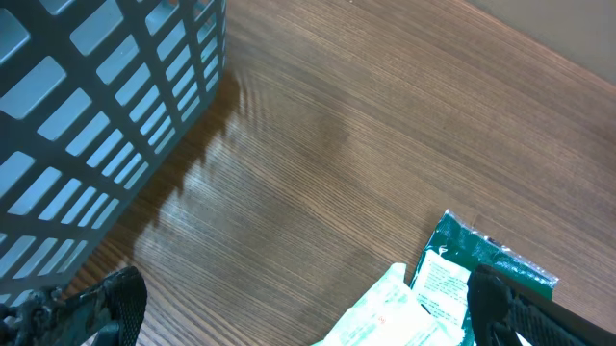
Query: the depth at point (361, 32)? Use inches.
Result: Roughly 15.7 inches from the viewpoint.
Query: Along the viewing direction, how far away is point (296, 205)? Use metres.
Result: Somewhere near 0.316 metres.
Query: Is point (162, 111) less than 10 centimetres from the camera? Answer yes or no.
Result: no
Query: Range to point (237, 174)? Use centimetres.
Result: Around 31.8 centimetres.
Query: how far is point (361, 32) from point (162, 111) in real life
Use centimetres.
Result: The distance is about 27.7 centimetres.
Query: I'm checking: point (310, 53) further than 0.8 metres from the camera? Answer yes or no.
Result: no
